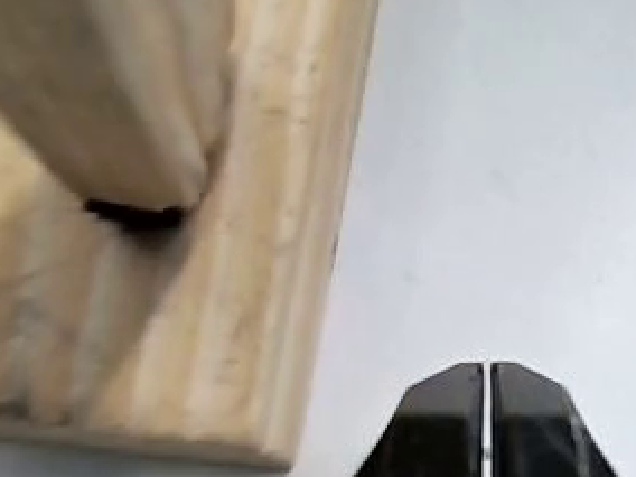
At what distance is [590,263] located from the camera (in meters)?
0.12

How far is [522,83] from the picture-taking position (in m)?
0.14

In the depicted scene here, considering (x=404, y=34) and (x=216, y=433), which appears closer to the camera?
(x=216, y=433)

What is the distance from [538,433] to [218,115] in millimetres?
62

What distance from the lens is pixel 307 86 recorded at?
10.9cm

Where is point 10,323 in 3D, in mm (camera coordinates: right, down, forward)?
(-39, 11, 98)

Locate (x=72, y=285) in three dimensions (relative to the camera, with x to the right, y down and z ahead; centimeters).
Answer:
(-3.1, 0.7, 9.9)

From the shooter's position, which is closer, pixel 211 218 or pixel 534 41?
pixel 211 218

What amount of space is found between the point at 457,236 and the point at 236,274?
46 millimetres

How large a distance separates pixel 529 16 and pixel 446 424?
10.9 cm

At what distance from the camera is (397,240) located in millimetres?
124

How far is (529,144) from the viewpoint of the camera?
133 mm

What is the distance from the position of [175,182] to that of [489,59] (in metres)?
0.08

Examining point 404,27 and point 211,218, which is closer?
point 211,218

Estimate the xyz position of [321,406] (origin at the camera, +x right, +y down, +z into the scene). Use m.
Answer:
(0.000, 0.028, 0.111)

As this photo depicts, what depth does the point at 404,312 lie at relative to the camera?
11.7 cm

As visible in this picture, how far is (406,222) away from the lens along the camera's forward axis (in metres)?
0.13

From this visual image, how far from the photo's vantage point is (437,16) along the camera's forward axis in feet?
0.49

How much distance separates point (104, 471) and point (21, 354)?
2.3cm

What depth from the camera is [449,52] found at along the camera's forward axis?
14.6cm
